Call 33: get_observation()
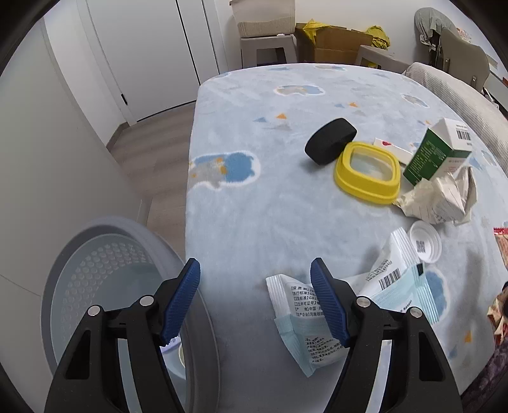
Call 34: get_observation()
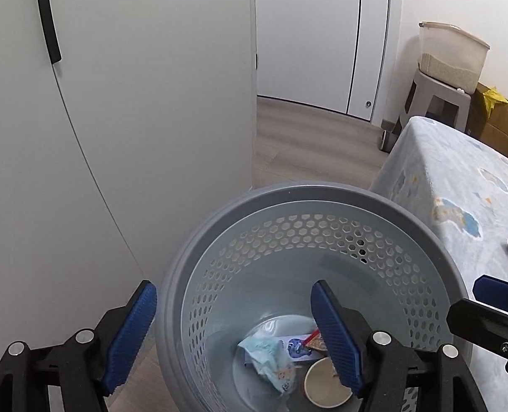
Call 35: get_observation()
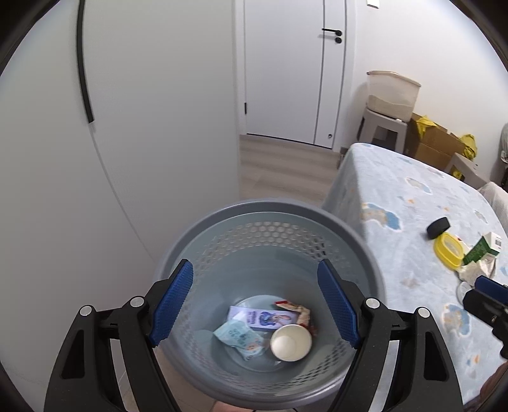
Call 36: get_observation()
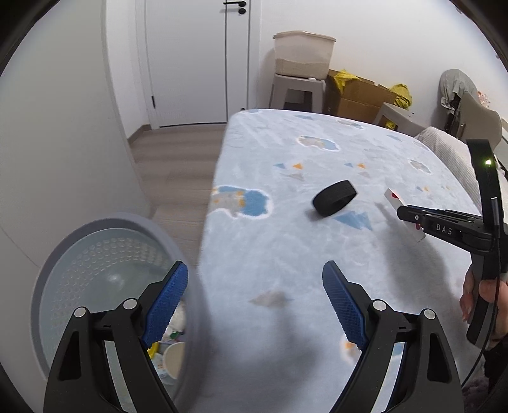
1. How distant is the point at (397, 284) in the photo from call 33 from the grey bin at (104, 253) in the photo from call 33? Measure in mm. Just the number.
302
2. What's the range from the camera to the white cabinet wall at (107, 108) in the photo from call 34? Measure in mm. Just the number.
279
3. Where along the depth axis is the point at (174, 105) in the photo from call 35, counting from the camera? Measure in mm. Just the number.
367
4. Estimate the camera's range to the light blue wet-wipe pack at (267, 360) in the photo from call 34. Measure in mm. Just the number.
310
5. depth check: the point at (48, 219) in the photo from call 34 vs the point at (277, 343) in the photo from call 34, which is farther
point at (277, 343) in the photo from call 34
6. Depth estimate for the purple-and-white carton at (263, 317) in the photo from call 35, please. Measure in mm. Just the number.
364
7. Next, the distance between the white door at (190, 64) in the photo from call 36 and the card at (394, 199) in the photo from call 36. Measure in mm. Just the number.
1502
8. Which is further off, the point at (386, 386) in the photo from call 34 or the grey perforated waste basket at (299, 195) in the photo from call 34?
grey perforated waste basket at (299, 195) in the photo from call 34
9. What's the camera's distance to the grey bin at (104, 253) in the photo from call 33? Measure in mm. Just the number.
198
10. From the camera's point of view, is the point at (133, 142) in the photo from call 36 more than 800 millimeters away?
Yep
